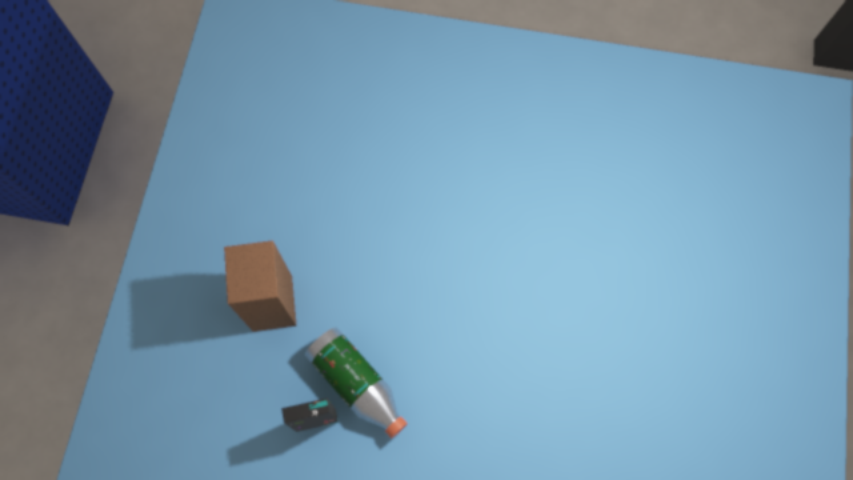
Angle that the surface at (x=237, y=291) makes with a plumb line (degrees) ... 90 degrees
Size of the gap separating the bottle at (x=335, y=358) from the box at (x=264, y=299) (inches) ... 1.9 inches
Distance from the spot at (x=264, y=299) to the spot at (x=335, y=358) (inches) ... 5.6 inches
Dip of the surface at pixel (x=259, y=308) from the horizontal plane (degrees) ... 90 degrees
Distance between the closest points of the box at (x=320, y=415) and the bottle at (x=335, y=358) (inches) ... 0.6 inches
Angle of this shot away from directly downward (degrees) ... 19 degrees
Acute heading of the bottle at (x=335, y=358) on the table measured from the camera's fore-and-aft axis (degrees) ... 42 degrees
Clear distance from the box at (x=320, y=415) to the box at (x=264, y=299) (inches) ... 5.1 inches
